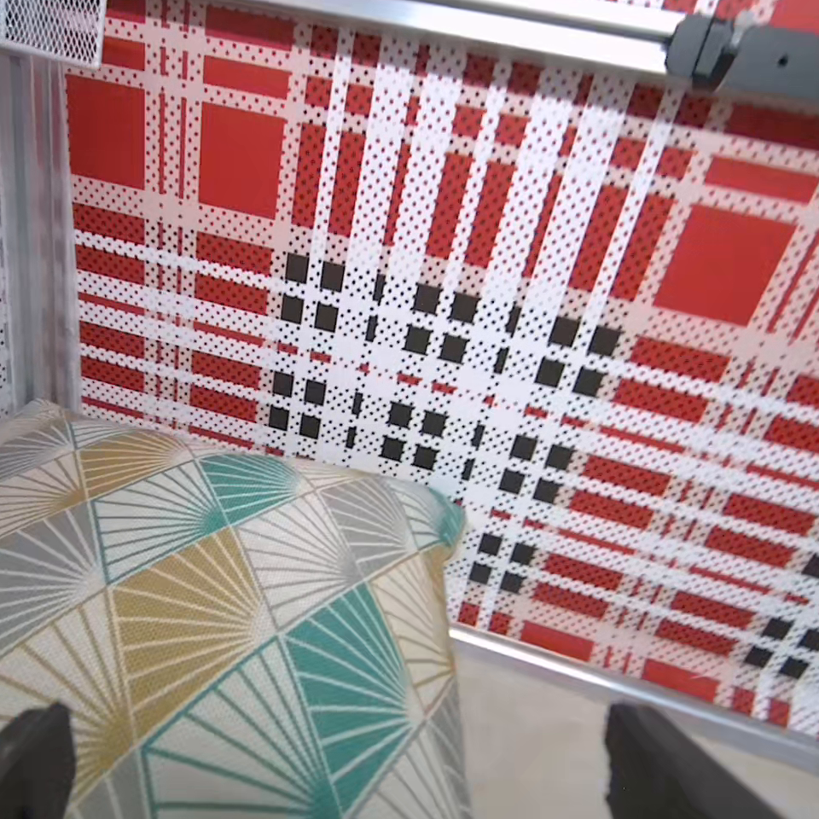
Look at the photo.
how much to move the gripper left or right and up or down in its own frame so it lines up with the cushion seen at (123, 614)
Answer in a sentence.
Shift 0.092 metres to the left and 0.102 metres down.
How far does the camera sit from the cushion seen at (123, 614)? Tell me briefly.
0.255 metres, roughly.
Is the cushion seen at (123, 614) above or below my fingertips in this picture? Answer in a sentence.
In the picture, the cushion seen at (123, 614) is above the fingertips.
